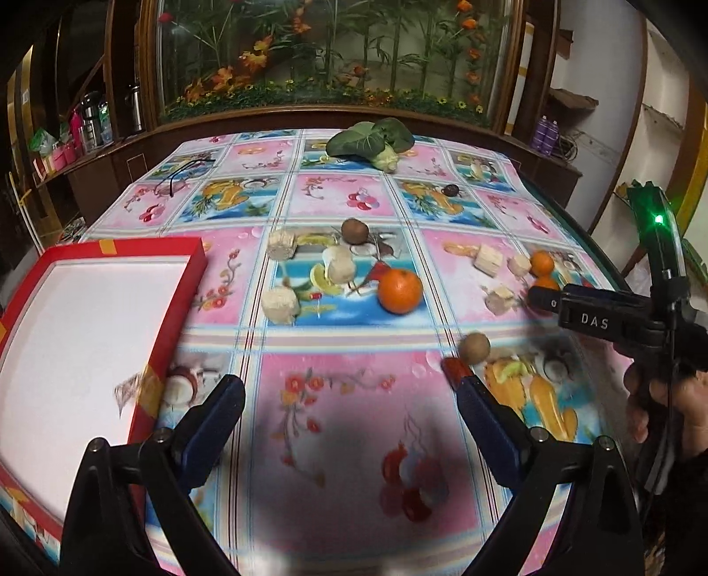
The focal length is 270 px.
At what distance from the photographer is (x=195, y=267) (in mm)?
195

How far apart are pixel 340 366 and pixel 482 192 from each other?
0.39 meters

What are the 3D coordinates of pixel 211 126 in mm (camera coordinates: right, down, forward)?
(-637, -789, 940)

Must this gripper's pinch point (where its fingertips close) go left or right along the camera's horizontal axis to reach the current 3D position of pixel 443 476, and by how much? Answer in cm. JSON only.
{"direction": "right", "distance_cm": 5.2}

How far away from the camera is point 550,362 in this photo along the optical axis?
0.18 m

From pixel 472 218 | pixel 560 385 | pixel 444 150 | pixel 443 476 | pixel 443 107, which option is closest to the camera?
pixel 443 476

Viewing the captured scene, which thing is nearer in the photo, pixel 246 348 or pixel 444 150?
pixel 246 348

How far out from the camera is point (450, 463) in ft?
0.43

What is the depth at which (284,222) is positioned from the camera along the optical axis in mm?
275

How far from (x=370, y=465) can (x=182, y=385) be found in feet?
0.42

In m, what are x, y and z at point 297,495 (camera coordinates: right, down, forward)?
(-0.028, 0.102, 0.114)

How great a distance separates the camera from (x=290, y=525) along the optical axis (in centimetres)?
10.1

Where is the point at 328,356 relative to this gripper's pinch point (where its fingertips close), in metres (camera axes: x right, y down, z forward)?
(-0.014, 0.002, 0.045)

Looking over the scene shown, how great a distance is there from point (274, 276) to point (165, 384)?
12.3 centimetres

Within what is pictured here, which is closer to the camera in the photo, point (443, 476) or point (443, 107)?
point (443, 476)

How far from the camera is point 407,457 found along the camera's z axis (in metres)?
0.13

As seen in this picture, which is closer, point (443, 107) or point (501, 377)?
point (501, 377)

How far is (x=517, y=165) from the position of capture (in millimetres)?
1126

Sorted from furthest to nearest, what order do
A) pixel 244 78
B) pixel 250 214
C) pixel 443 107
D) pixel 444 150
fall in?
1. pixel 443 107
2. pixel 244 78
3. pixel 444 150
4. pixel 250 214

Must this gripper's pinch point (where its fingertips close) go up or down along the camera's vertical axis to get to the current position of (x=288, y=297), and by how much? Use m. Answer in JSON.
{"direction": "up", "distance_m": 0.036}

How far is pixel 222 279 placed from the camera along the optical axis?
0.21 m

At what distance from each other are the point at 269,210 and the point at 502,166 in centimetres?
50.5

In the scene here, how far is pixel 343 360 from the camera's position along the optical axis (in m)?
0.17

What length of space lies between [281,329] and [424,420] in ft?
0.37

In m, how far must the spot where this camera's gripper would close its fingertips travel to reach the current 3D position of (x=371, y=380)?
0.04

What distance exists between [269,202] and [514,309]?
11.51 inches

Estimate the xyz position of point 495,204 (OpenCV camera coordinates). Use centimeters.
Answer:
(23.1, -15.1, 37.3)
